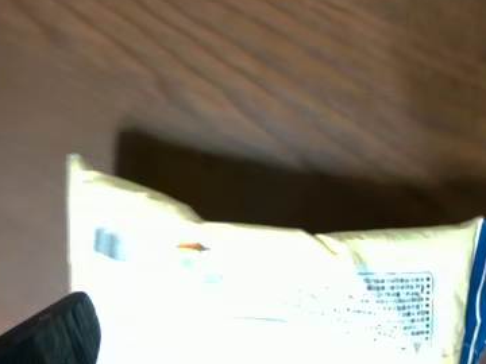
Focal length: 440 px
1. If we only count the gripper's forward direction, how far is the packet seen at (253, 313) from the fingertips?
Around 0.081 m forward.
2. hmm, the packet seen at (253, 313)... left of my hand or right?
Looks like left.
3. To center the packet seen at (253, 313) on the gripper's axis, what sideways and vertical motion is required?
Shift 0.024 m left and 0.077 m down.
